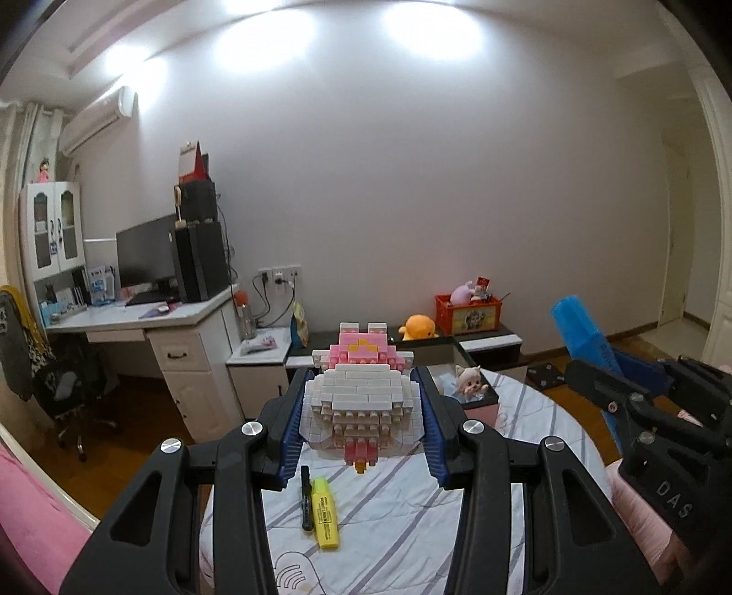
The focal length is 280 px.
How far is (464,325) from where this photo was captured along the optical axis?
137.9 centimetres

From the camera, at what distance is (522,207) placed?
142.7 cm

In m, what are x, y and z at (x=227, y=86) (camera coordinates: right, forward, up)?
(-0.774, 1.169, 1.267)

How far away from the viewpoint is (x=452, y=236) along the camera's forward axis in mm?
1468

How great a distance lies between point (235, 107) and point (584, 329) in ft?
5.810

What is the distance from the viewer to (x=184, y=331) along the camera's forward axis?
99.9cm

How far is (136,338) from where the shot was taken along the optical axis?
3.256 feet

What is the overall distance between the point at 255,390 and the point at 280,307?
1.587 ft

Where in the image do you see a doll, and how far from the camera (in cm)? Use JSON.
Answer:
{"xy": [467, 382], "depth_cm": 39.9}

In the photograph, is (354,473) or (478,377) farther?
(478,377)

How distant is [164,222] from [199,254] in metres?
0.403

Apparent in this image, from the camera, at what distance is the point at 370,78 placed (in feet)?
3.959

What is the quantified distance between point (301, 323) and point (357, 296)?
343 millimetres

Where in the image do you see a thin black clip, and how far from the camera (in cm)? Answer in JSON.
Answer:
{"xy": [305, 497], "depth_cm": 27.3}

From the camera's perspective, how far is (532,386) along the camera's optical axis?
1428mm

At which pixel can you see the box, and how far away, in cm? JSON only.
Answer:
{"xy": [459, 353], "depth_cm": 53.9}

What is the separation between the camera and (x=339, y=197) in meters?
1.394

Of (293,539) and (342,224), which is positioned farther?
(342,224)

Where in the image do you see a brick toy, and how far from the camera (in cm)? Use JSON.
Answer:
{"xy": [361, 403], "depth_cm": 8.7}

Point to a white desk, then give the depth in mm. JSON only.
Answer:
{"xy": [151, 321], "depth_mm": 977}

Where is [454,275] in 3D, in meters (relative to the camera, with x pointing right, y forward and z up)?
(0.538, 1.527, 0.145)

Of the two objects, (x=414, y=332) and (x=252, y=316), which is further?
(x=252, y=316)

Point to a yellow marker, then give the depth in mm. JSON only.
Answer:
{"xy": [325, 513], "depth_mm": 251}
